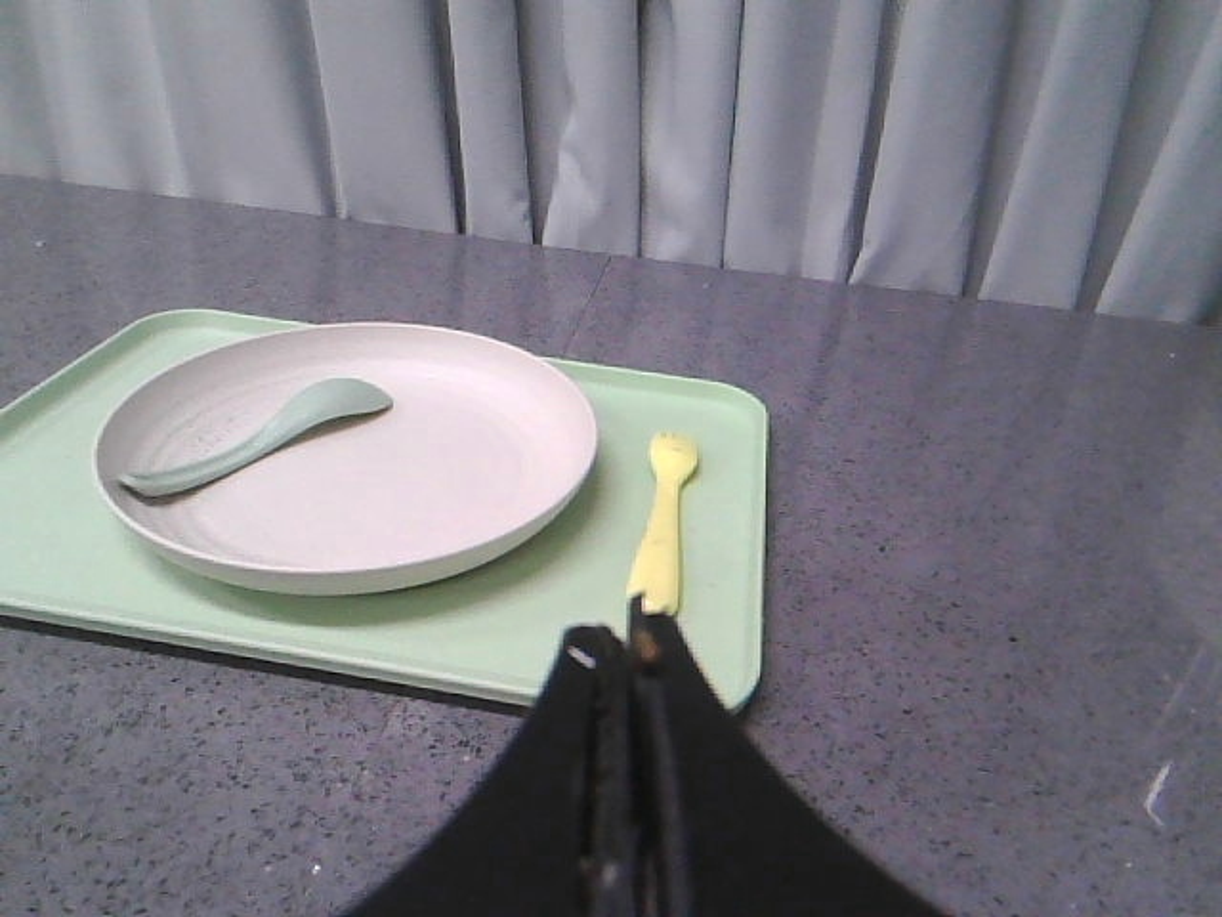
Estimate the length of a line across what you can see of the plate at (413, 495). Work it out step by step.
True size ≈ 21.6 cm
Edges: (94, 471), (594, 447)
Size in the image = √((594 − 94)² + (471 − 447)²) = 501 px
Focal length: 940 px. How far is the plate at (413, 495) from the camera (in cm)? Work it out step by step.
Depth = focal length × true size / size in the image = 940 × 21.6 / 501 = 40.5 cm
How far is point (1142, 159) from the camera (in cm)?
69.7
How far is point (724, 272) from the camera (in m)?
0.769
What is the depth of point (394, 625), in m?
0.373
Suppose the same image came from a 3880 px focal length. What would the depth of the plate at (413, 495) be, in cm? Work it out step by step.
Depth = focal length × true size / size in the image = 3880 × 21.6 / 501 = 167.3 cm
